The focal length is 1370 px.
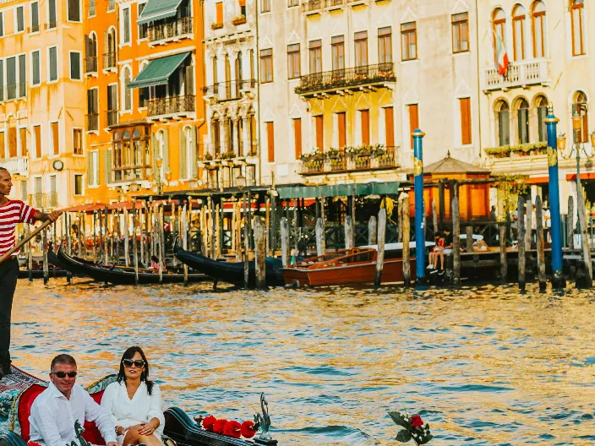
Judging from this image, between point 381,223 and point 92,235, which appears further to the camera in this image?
point 92,235

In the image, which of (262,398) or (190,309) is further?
(190,309)

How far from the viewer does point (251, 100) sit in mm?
38236

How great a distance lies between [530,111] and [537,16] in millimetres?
2158

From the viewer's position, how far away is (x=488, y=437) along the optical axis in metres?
9.02

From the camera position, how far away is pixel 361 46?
1375 inches

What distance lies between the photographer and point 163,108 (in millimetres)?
41228

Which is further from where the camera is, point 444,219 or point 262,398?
point 444,219

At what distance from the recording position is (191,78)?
40.5 meters

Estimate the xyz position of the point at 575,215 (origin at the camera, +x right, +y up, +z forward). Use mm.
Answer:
(5428, 140, 27025)

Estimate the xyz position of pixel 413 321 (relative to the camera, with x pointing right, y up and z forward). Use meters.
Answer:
(1.54, -1.31, 18.31)

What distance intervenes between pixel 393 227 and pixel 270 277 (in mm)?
4269

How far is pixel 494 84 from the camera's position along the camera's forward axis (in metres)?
31.5

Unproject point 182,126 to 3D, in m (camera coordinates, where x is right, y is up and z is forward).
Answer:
(-3.46, 2.90, 41.02)

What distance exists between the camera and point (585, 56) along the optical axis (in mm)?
30039

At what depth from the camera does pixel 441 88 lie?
109 feet

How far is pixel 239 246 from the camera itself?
37283 millimetres

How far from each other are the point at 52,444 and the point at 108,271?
81.5 ft

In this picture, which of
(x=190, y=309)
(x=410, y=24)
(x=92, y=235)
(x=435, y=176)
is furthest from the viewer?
(x=92, y=235)

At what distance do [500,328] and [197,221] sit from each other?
2465 cm

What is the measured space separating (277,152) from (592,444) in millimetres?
29216

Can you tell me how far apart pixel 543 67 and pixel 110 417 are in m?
25.1

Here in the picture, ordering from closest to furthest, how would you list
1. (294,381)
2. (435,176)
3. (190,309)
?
(294,381)
(190,309)
(435,176)
